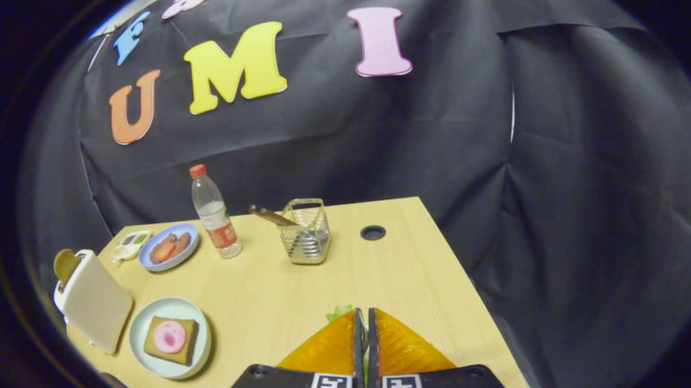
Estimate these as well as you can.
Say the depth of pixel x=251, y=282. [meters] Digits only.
0.405
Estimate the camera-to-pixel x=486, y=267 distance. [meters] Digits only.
0.854
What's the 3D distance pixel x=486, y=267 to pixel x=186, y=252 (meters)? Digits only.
1.101
